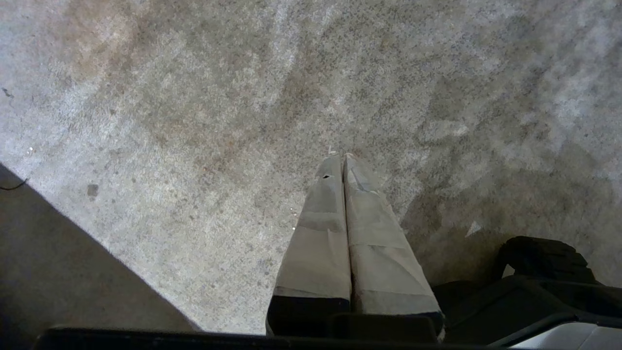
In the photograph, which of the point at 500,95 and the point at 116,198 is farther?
the point at 116,198

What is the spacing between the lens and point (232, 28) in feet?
1.488

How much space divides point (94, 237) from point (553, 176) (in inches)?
29.86

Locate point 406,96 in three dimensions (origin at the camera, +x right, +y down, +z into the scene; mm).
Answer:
(143, -124, 468)

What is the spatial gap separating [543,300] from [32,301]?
2.549 feet

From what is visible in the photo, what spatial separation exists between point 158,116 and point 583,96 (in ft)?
2.102

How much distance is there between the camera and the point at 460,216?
50.8 cm

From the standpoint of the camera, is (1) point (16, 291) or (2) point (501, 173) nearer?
(2) point (501, 173)

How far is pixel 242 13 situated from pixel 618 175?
24.54 inches

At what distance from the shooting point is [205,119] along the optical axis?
0.483m

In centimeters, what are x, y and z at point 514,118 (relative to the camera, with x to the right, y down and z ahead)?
(30.8, -9.2, 47.0)

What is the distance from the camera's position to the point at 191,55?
1.519 feet

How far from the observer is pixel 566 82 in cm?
45.6

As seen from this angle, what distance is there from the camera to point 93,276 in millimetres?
549

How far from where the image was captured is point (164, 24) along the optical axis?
17.90 inches

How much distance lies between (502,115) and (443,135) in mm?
92

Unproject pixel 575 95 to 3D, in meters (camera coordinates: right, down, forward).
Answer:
(0.392, -0.125, 0.460)

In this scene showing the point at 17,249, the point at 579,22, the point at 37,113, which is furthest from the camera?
the point at 17,249

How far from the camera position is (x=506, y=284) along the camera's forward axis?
342 millimetres

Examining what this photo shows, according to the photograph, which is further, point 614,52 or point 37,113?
point 37,113

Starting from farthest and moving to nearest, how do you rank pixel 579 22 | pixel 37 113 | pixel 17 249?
1. pixel 17 249
2. pixel 37 113
3. pixel 579 22

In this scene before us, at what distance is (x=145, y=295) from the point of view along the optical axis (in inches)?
21.82

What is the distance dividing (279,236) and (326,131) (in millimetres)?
189
